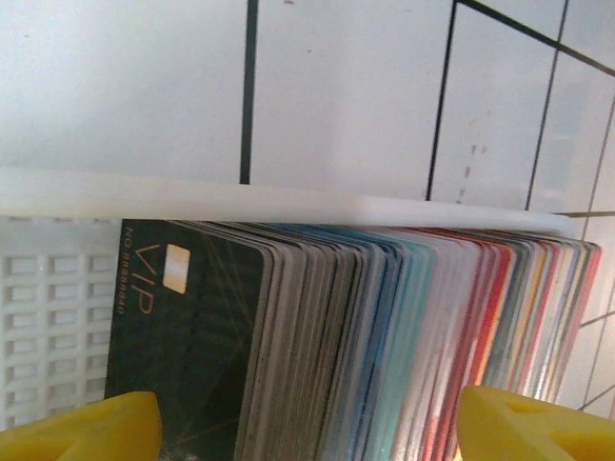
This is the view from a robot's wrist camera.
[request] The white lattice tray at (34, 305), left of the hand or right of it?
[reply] left
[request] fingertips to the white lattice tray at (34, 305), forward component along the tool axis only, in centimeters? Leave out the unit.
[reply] 2.6
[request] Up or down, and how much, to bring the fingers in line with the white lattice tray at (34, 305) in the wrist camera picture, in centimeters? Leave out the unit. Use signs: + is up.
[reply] 1.1
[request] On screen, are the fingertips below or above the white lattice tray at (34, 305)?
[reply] below
